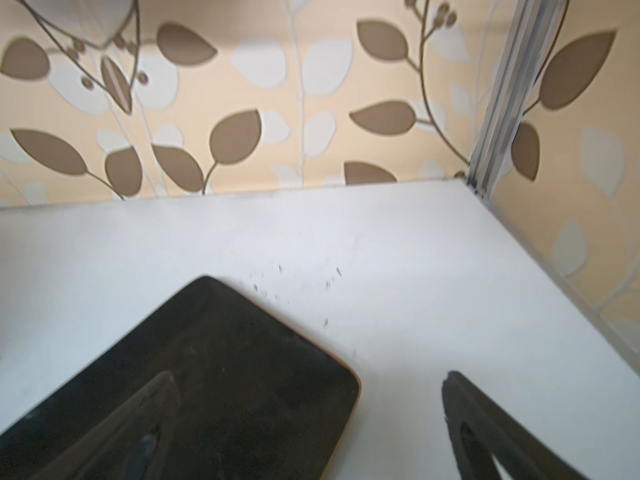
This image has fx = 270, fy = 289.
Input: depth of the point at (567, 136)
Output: Roughly 34.7 centimetres from the viewpoint.
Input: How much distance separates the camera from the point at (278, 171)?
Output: It's roughly 49.1 centimetres from the lens.
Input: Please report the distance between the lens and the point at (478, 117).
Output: Depth: 44.7 centimetres.
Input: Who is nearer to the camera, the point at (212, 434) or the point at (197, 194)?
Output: The point at (212, 434) is nearer the lens.
